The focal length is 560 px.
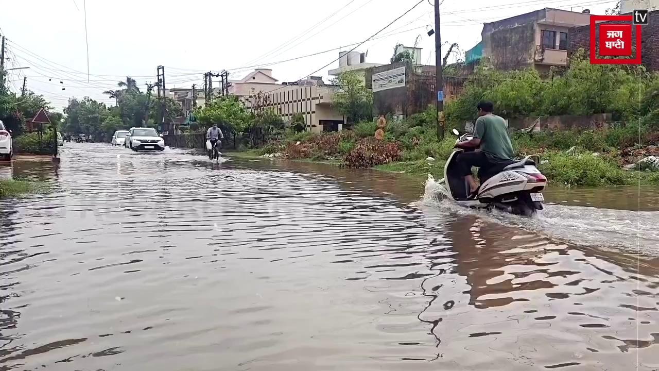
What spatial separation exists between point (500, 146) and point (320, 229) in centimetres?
273

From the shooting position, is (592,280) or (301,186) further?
(301,186)

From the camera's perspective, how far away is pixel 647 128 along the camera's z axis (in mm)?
17359

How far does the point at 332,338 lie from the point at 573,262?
282 cm

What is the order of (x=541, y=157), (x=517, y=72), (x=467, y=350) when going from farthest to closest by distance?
1. (x=517, y=72)
2. (x=541, y=157)
3. (x=467, y=350)

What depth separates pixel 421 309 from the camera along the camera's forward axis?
3.83m

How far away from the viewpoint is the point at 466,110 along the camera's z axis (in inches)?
987

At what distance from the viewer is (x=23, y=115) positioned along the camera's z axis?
31234mm

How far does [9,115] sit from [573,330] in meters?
30.0

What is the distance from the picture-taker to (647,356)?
3006 millimetres

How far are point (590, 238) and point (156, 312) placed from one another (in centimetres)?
455

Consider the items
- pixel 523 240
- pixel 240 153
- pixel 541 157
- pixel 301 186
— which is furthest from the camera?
pixel 240 153

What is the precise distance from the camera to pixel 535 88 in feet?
74.0

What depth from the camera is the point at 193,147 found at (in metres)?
47.2

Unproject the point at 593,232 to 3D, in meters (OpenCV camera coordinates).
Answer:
(2.97, 0.53, 6.30)

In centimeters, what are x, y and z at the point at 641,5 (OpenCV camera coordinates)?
(1603, -921, 2875)

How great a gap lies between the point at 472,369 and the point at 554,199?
25.7 ft

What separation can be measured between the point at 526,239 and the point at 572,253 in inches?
28.9

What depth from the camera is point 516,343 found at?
3229mm

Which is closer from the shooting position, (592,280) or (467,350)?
(467,350)

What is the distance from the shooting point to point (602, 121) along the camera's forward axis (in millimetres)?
19219

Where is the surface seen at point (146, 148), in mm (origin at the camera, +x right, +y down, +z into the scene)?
(-10479, -2143, 32156)

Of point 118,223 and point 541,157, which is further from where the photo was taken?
point 541,157
